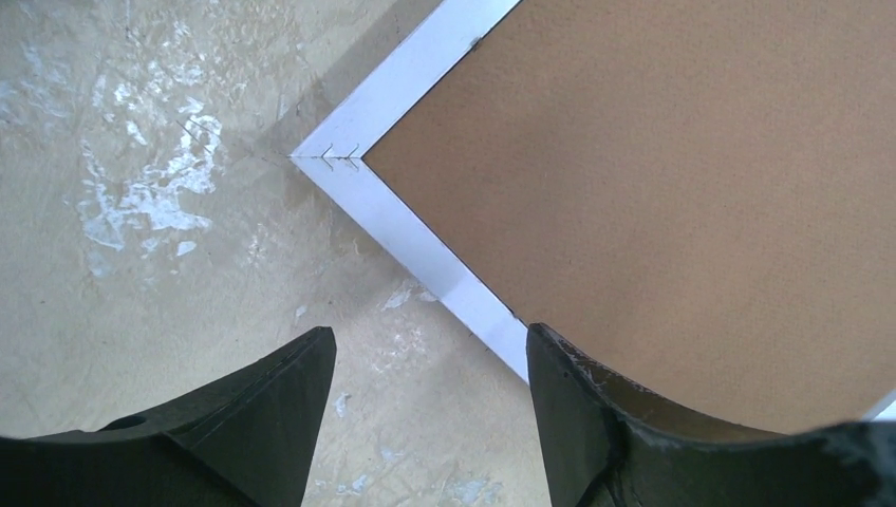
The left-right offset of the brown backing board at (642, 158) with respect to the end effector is 9.0 cm right.
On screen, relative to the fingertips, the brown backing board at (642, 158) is higher.
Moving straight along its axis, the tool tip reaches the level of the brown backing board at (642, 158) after 8.3 cm.
